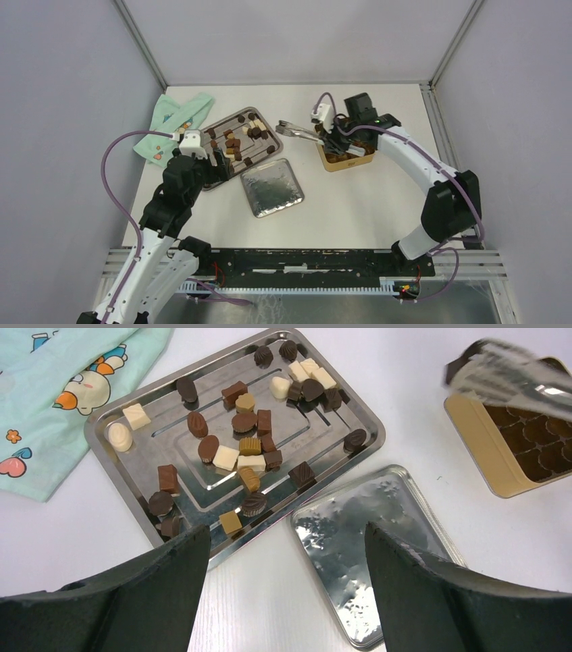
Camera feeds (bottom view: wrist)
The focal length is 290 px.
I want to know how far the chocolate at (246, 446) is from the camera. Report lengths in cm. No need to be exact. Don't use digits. thirty-seven centimetres
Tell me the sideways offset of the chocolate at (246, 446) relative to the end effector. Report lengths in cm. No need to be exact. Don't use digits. left by five centimetres
